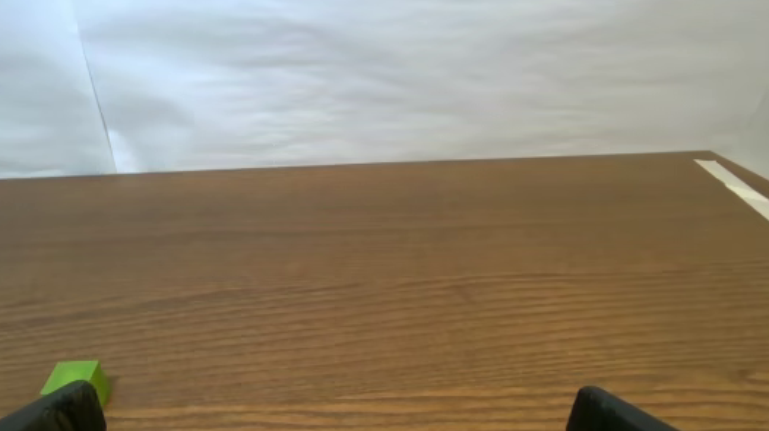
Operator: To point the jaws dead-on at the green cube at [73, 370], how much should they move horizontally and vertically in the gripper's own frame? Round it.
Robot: 17cm to the left / 13cm down
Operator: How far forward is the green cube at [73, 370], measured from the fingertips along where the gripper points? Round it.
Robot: 16cm
